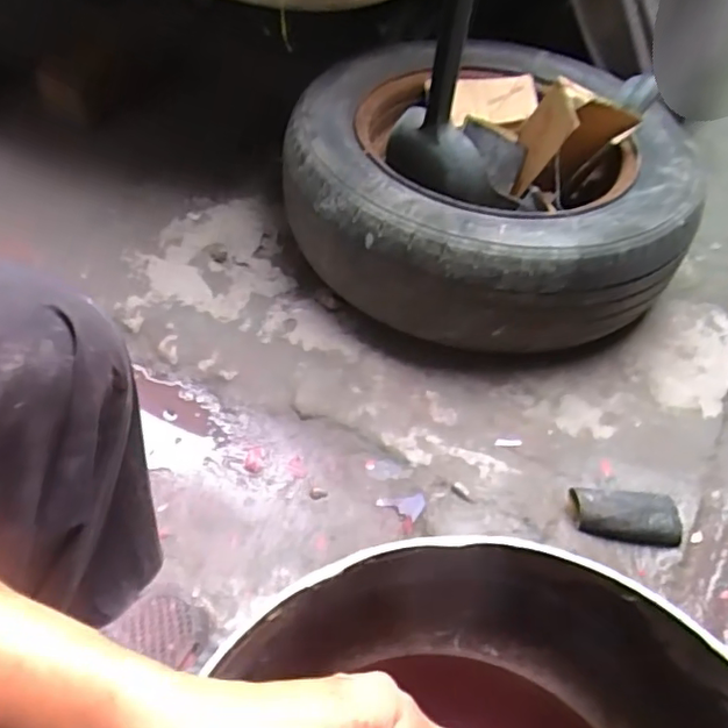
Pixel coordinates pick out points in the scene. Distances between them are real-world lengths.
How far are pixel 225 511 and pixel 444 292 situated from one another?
1.190 ft

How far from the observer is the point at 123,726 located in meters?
0.242

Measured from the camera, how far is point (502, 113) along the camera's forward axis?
1051 millimetres

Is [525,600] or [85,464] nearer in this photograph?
[85,464]

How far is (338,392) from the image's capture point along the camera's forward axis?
85.1 cm

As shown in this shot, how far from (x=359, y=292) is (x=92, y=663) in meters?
0.667

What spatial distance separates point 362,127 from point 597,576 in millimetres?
750

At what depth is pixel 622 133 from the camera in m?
0.924

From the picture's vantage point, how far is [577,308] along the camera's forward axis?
2.666 feet

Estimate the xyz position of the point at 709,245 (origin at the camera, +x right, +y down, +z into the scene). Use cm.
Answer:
(59.6, -20.4, 115.5)

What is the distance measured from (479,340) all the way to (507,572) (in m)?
0.522

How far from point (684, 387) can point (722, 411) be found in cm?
5.4

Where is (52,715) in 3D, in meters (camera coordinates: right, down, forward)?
(-0.113, 0.128, 0.243)

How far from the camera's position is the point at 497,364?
2.906ft

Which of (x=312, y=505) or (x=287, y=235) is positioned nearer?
(x=312, y=505)

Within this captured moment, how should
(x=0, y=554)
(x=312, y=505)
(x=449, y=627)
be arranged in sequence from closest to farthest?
(x=0, y=554) < (x=449, y=627) < (x=312, y=505)

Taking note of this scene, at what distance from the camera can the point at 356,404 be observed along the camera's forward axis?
0.842 m

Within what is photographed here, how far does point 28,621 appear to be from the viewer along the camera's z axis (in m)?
0.260

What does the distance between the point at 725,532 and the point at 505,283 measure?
378 mm

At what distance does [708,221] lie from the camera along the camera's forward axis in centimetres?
115.6

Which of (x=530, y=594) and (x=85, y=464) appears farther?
(x=530, y=594)

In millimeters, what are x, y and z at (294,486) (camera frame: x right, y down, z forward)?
(-81, 143, 780)

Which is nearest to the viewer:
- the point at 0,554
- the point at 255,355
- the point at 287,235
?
the point at 0,554
